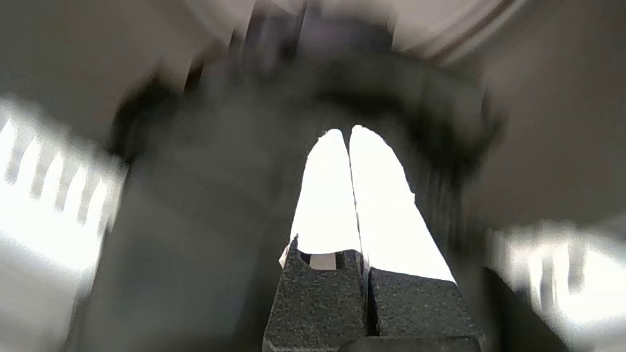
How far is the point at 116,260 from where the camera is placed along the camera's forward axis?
157mm

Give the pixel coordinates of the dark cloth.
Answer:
[212,194]

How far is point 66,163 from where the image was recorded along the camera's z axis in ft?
0.56

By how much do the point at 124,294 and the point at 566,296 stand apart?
6.74 inches

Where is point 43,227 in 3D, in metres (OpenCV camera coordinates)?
(-0.100, 0.019, 0.153)

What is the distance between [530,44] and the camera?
62.0 cm

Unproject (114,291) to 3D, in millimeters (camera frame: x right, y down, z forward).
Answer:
(-71, 41, 148)

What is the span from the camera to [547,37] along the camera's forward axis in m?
0.60

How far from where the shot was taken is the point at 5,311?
156mm

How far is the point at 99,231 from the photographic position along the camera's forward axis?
16.6 cm

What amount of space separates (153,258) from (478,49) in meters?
0.65

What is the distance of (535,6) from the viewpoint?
61.5 centimetres

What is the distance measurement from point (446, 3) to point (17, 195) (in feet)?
2.19

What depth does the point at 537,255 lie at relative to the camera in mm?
181

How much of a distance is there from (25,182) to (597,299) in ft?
0.74
